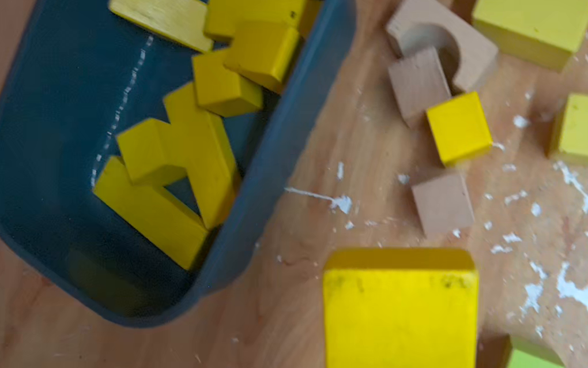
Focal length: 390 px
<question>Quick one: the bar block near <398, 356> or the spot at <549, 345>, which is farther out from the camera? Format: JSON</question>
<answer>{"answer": "spot at <549, 345>"}</answer>
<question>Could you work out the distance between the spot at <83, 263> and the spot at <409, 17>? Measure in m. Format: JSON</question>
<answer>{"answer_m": 0.243}</answer>
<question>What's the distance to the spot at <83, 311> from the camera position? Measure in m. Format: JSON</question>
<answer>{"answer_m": 0.339}</answer>
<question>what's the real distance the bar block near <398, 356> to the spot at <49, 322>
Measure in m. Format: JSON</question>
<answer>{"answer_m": 0.357}</answer>
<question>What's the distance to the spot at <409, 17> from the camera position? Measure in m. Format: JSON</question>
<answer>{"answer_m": 0.223}</answer>
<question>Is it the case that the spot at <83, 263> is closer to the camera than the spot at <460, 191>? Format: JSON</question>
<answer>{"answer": false}</answer>
